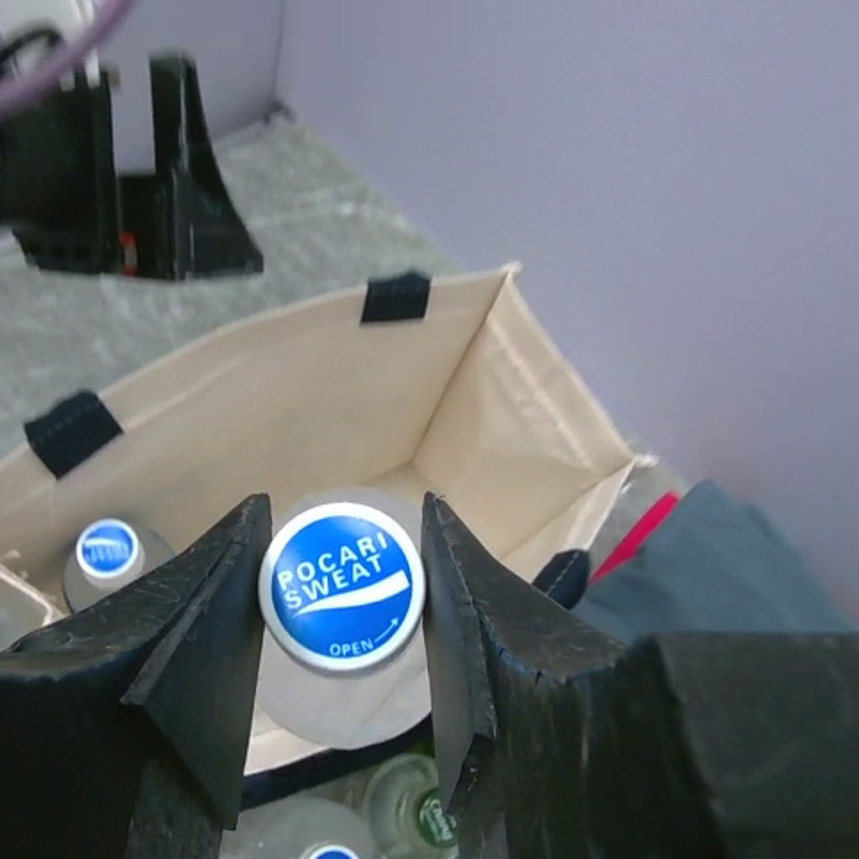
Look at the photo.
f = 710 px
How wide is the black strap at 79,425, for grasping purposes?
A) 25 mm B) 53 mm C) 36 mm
C) 36 mm
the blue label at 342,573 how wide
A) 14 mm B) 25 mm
B) 25 mm
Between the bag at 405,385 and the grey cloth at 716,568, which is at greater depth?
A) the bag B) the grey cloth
B) the grey cloth
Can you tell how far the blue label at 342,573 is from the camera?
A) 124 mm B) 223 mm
A) 124 mm
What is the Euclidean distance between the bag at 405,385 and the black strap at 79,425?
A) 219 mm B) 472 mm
A) 219 mm
